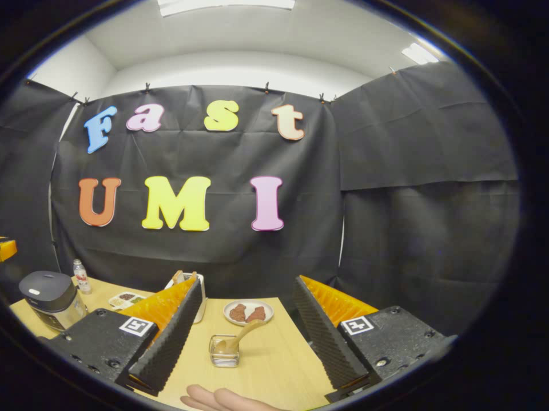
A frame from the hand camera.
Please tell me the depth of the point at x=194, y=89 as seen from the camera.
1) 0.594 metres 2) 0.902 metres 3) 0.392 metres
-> 2
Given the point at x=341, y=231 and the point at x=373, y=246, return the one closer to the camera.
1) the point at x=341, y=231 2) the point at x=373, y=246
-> 2
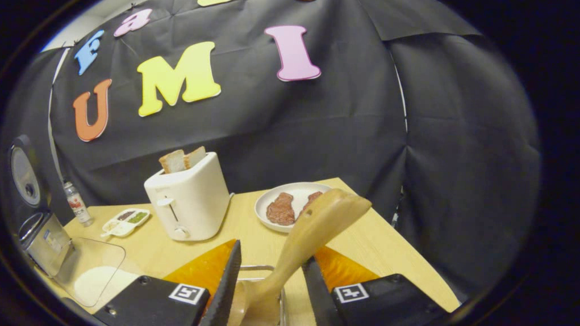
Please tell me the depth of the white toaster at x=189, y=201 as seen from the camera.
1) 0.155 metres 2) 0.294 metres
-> 2
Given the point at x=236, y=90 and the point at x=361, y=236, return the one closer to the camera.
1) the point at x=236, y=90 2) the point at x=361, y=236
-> 2
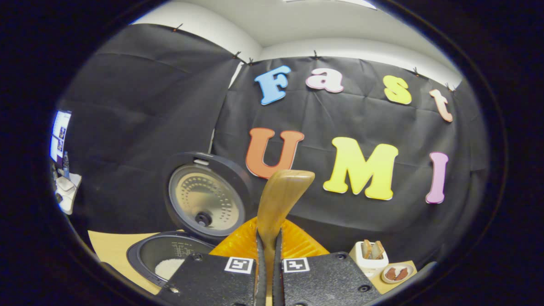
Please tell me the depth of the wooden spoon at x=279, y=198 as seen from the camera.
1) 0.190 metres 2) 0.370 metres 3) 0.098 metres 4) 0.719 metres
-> 3
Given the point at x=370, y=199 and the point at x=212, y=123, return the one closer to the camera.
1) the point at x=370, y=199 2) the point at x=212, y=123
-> 1
